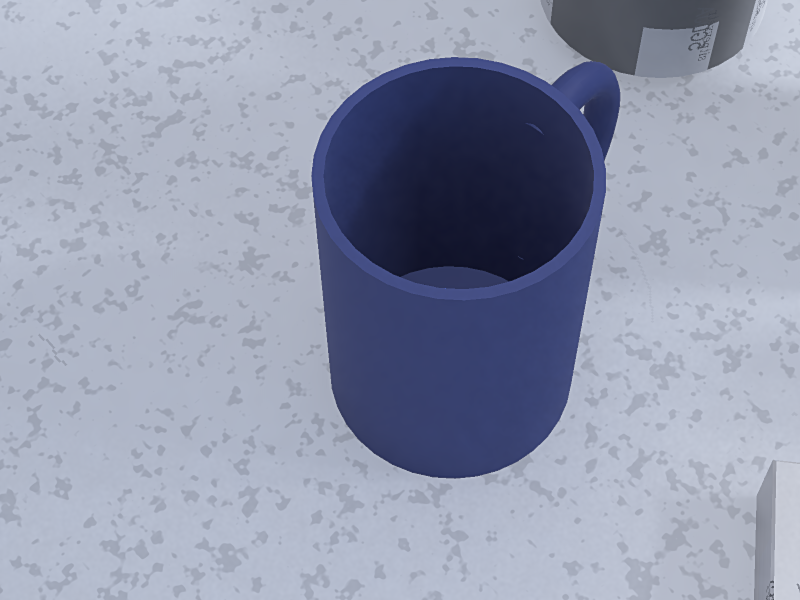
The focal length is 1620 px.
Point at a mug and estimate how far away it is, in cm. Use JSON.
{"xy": [460, 218], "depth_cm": 47.1}
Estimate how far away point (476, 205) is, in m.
0.464
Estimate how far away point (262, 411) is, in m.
0.475
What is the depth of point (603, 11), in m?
0.509
